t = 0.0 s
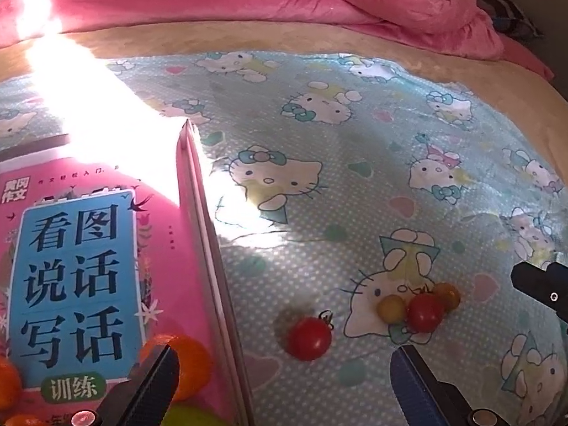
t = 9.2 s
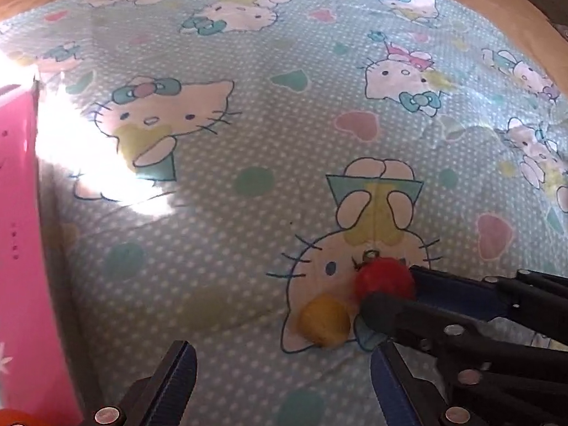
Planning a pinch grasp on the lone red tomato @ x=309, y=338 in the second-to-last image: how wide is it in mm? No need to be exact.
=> approximately 34mm
